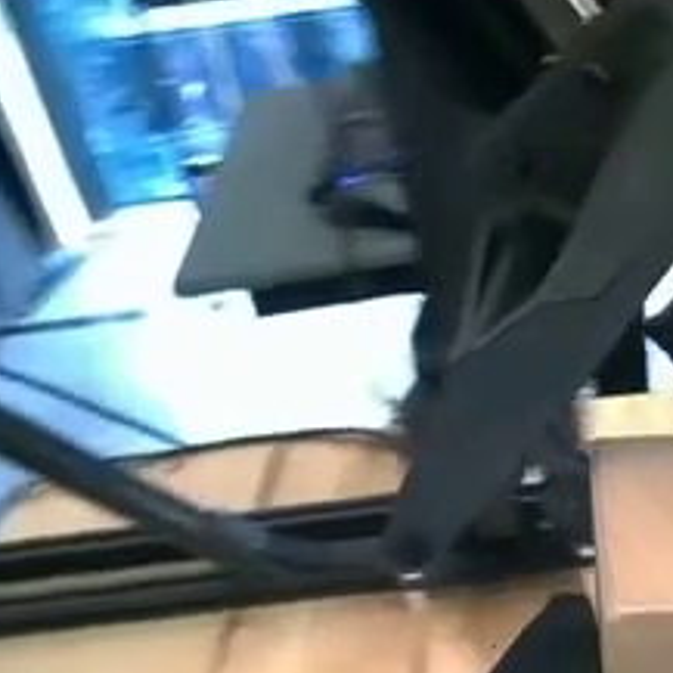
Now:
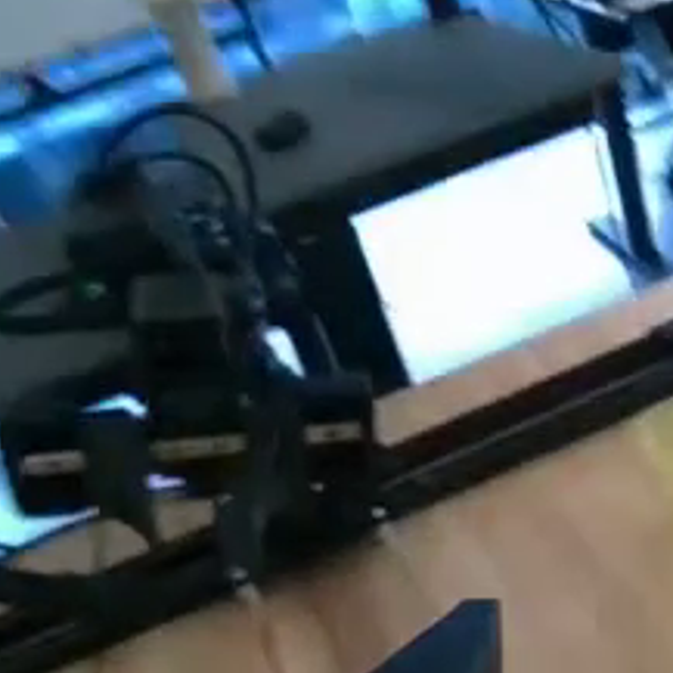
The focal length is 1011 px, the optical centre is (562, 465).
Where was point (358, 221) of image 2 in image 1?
hidden
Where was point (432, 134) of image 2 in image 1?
out of view
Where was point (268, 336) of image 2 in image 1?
hidden
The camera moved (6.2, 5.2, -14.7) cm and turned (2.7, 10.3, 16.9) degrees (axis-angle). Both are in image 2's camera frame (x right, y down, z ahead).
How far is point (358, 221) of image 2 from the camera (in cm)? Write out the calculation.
In image 1: hidden, so can't triangulate
Estimated depth ≈ 106.3 cm
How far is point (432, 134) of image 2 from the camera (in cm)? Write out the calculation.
In image 1: out of view, so can't triangulate
Estimated depth ≈ 107.6 cm
